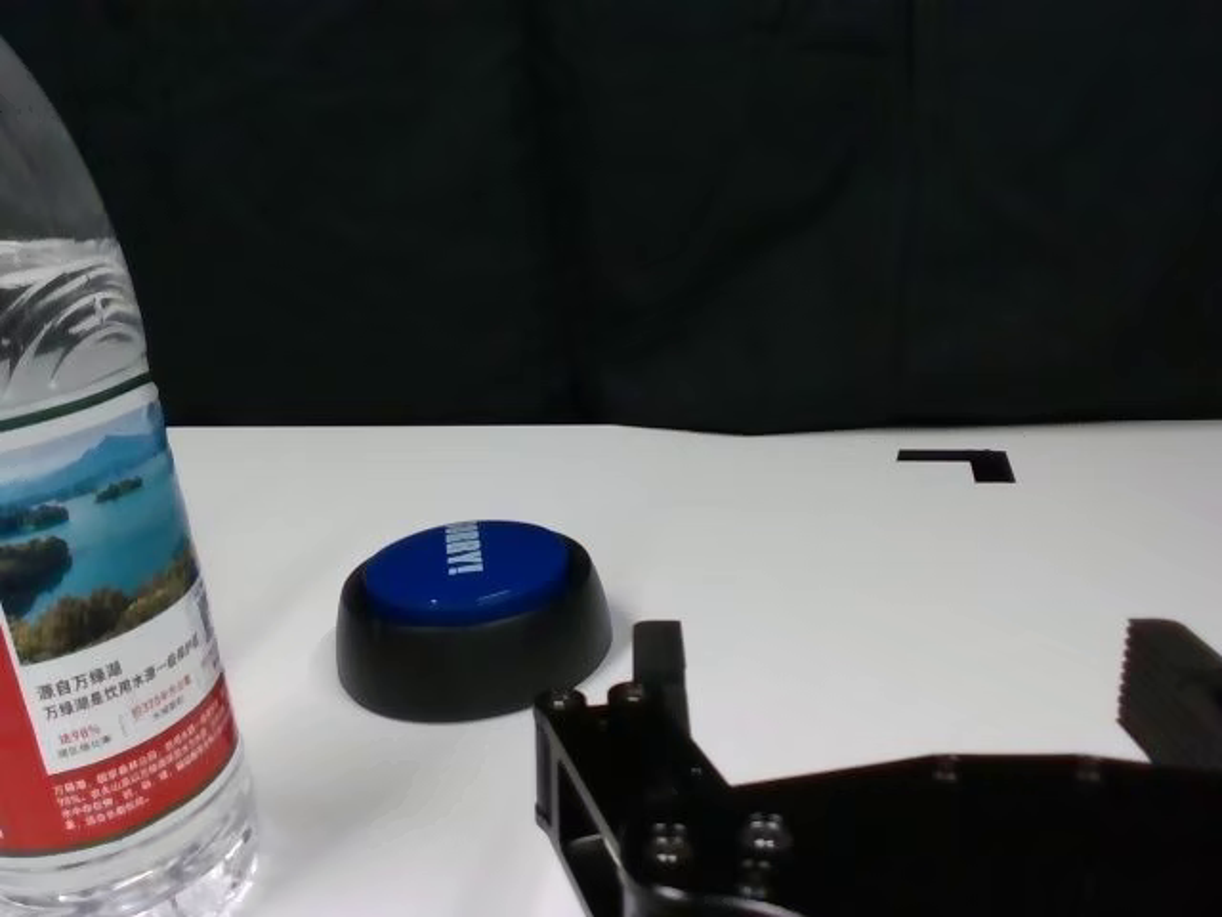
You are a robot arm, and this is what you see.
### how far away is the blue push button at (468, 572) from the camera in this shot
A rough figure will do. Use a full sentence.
Along the camera's viewing axis, the blue push button at (468, 572) is 35 cm out.

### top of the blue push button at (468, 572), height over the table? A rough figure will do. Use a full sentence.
Measured up from the table, the highest point of the blue push button at (468, 572) is at 4 cm.

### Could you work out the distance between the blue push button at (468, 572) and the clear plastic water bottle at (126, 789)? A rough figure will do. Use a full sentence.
The distance separating the blue push button at (468, 572) and the clear plastic water bottle at (126, 789) is roughly 13 cm.

